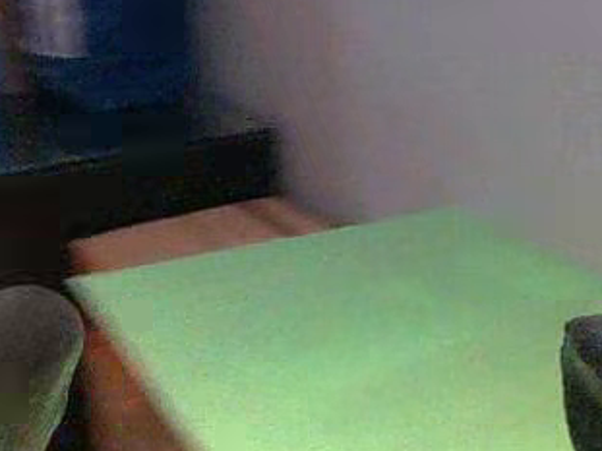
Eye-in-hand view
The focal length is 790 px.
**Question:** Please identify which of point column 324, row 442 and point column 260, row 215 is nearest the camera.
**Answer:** Point column 324, row 442

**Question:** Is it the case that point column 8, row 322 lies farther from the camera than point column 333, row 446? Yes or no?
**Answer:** No

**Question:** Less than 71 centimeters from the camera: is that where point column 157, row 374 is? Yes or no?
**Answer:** Yes

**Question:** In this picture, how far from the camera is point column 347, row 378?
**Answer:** 57.0 centimeters

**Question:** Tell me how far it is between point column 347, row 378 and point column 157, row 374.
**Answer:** 13.7 centimeters

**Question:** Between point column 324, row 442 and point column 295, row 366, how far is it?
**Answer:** 8.7 centimeters

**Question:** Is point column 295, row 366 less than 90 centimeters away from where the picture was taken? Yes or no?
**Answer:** Yes

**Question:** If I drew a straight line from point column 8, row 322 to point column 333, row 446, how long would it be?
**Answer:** 44.0 centimeters

